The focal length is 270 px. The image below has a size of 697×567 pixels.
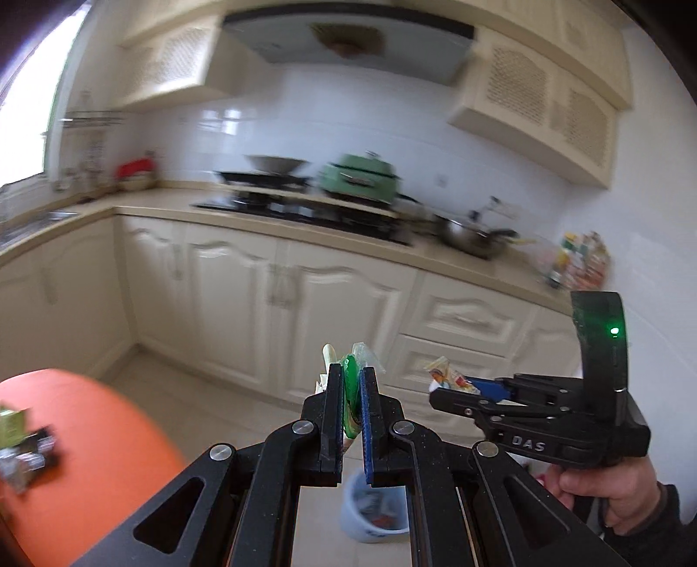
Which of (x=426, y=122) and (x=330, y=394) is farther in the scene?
(x=426, y=122)

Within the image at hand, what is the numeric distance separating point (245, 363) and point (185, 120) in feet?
4.518

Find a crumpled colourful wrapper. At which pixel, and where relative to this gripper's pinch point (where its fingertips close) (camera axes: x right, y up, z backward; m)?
(444, 375), offset (0.071, -0.021, -0.059)

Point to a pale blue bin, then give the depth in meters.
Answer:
[377, 510], 0.716 meters

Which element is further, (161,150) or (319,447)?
(161,150)

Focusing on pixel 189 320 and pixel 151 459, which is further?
pixel 189 320

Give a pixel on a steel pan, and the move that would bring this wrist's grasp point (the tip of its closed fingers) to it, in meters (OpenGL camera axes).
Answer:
(473, 240), offset (0.432, 0.245, -0.747)

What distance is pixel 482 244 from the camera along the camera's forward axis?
87.9 cm

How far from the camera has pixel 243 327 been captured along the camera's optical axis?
1.006 meters

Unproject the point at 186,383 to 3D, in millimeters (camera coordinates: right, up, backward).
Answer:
(-726, -367, -1026)

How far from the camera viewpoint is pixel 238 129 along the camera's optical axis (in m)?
1.106

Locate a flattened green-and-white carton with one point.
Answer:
(349, 380)

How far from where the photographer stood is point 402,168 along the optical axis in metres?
1.096

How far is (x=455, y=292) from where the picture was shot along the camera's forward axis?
81.5 centimetres

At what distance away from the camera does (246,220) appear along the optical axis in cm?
79.9

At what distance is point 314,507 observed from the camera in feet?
2.337

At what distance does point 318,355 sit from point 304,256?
1.263 ft

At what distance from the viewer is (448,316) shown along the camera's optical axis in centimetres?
85.9

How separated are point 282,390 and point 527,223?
1390 mm

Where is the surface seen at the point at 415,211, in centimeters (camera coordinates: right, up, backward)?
(28.5, 38.7, -113.2)

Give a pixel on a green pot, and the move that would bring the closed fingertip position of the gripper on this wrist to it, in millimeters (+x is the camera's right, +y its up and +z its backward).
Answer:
(360, 179), offset (32, 413, -671)

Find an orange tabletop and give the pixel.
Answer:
[100, 441]

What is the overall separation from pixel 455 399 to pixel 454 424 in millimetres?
1128
